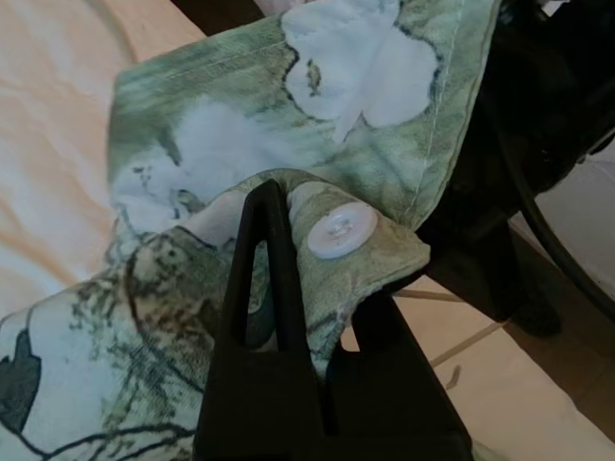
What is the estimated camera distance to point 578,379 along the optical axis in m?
1.25

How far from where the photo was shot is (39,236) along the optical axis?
0.42 m

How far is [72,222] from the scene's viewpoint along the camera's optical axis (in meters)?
0.43

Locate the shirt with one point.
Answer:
(243,142)

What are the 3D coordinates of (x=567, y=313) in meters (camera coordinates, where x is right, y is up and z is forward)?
(0.629, -0.201, 1.341)

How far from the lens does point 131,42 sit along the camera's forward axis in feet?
1.93

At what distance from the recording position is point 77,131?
49.4 cm

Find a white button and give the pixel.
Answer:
(342, 230)

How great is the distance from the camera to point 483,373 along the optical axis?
0.46m

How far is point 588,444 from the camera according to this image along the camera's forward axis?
1.477ft

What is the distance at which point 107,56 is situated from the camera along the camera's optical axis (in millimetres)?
567

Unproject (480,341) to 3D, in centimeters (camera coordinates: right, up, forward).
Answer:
(15.3, -10.0, 48.4)

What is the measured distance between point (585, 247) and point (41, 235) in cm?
85.8
